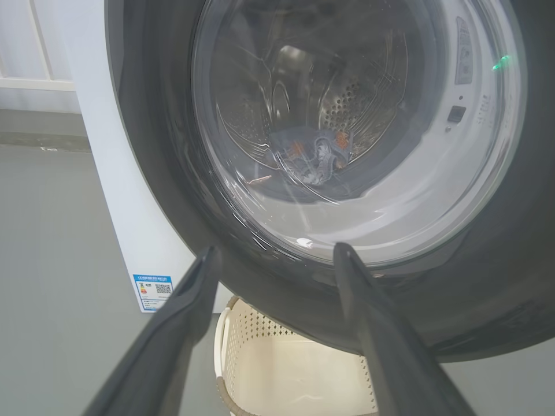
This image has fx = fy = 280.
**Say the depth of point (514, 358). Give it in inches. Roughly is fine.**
22

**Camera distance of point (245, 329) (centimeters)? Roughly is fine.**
51

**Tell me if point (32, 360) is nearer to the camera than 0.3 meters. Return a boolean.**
False

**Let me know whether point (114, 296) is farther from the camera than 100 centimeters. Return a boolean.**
False

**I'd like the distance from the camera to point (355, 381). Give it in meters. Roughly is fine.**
0.50

